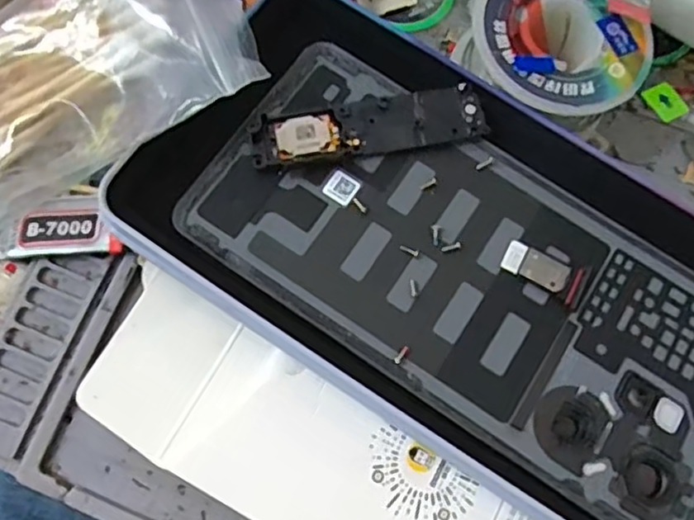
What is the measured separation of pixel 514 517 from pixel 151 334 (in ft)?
0.359

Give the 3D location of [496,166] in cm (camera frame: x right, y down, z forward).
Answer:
(4.4, -2.8, 18.6)

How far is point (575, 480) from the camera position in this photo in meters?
0.161

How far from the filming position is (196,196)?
177 millimetres

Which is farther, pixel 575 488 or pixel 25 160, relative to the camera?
pixel 25 160

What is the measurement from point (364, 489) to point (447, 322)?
0.162 ft

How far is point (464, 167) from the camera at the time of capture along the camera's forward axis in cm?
18.5

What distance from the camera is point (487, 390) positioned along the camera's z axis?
167mm

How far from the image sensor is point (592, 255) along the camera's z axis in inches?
7.10

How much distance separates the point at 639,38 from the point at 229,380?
15.7cm

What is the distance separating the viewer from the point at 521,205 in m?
0.184

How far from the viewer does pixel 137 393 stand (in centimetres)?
17.0

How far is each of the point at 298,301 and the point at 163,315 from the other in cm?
3.9

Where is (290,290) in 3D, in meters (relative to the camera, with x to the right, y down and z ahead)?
(-0.015, 0.008, 0.170)

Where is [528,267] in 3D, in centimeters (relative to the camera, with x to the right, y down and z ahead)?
(5.1, 0.2, 17.7)

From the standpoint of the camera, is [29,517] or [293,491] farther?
[29,517]

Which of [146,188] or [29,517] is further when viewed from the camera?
[29,517]

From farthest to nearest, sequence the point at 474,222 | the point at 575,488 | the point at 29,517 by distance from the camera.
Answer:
the point at 29,517 > the point at 474,222 > the point at 575,488

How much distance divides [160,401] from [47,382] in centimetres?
3.7

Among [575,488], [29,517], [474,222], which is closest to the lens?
[575,488]

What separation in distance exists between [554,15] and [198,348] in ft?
0.481

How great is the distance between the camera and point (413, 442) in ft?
0.559

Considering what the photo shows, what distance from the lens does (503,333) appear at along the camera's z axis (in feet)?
0.563
